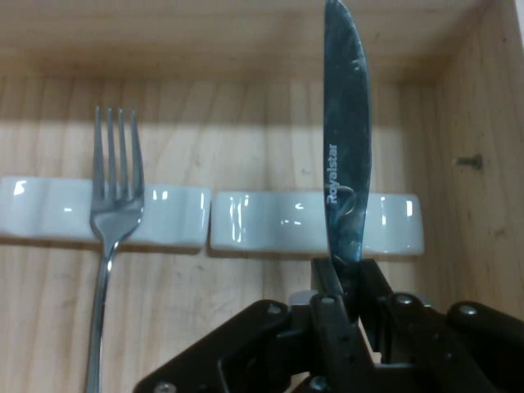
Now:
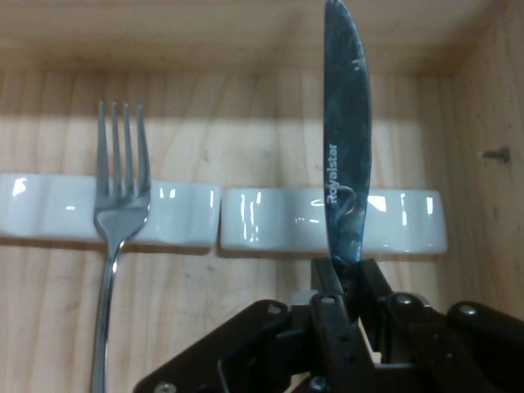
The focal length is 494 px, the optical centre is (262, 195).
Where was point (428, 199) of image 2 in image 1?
[408, 202]
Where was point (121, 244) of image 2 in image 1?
[116, 244]
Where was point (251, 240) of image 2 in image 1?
[239, 241]
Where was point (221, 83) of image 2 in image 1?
[212, 91]
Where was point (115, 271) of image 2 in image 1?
[109, 270]
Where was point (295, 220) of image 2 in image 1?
[281, 222]
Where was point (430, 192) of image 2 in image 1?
[409, 196]
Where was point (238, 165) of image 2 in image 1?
[228, 169]
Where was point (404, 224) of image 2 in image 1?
[383, 226]
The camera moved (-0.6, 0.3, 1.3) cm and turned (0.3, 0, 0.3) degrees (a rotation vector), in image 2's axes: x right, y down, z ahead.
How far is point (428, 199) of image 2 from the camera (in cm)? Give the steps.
Same point in image 1: (408, 202)
Lens distortion: small
Corrected for the turn = (408, 202) rotated by (-0.3, 0, -0.3) degrees = (408, 204)
Shift in x = 408 − 428 = -20 px
Pixels from centre = 408 − 262 = 146 px
Depth = (focal length × move right − pixels from centre × move ahead) / shift = (494 × (-0.6) − 146 × 1.3) / (-20) = (-296.4 − 189.8) / (-20) = -486.2 / (-20) = 24.3 cm
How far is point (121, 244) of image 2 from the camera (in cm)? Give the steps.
Same point in image 1: (116, 244)
Lens distortion: small
Corrected for the turn = (116, 244) rotated by (-0.3, 0, -0.3) degrees = (116, 247)
Shift in x = 116 − 121 = -5 px, too small to triangulate
Depth ≈ 23.4 cm
